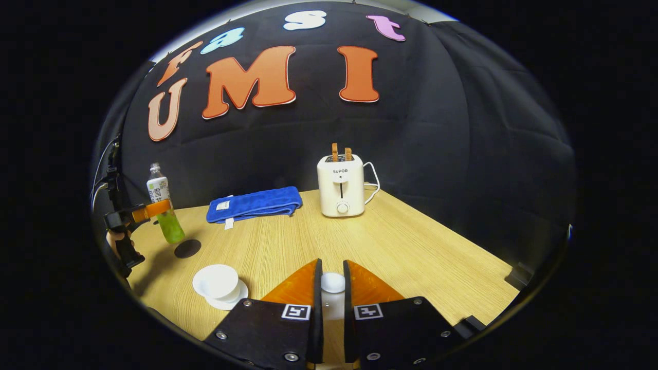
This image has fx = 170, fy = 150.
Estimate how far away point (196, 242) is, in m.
0.336
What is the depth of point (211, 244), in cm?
33.4
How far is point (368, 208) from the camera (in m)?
0.507
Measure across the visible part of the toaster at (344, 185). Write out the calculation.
Actual size ≈ 12.1 cm
Opposite edges: (319, 187), (363, 184)
Size in pixels = √((363 − 319)² + (187 − 184)²) = 44 px
